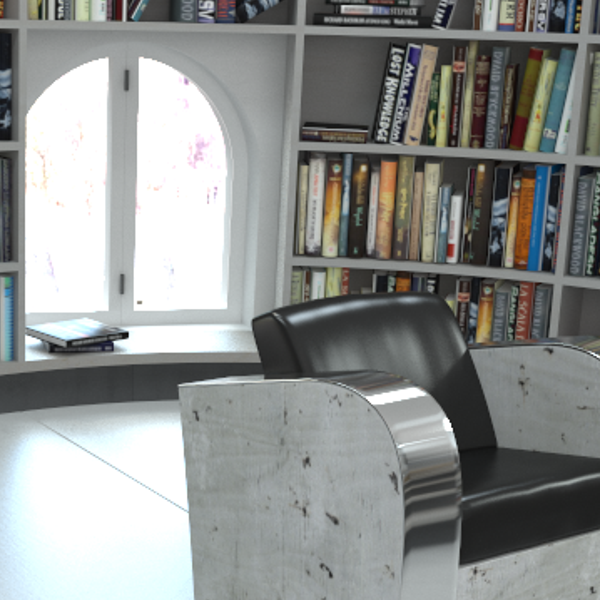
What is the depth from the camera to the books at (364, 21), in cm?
503.3
